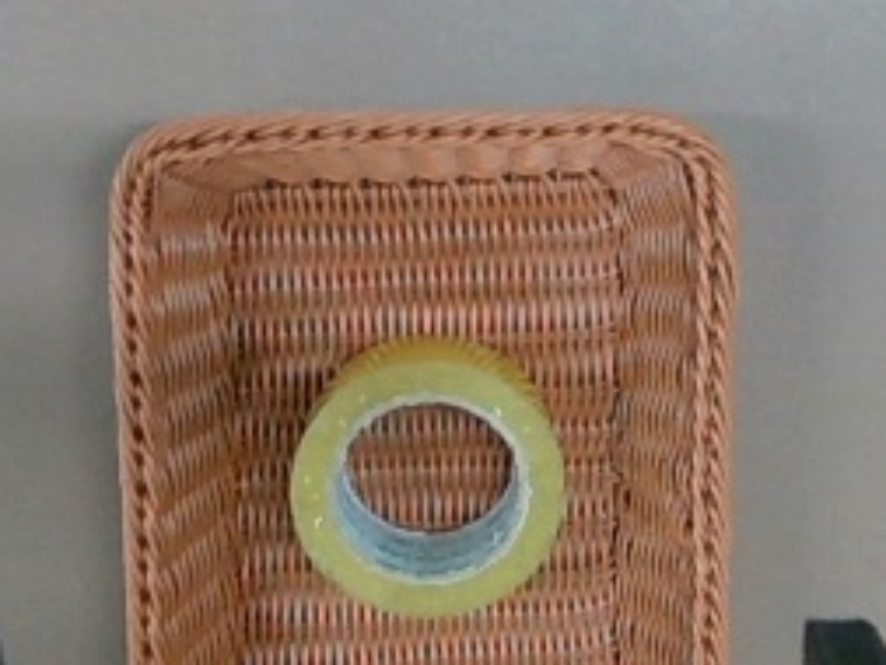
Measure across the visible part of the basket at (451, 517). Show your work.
Physical size ≈ 24.1 cm
Edge pixels: (126, 521), (725, 514)
Size in the image = sqrt((725 - 126)^2 + (521 - 514)^2) = 599 px
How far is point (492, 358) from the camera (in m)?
0.58
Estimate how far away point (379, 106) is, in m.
0.59
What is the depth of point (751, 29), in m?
0.59
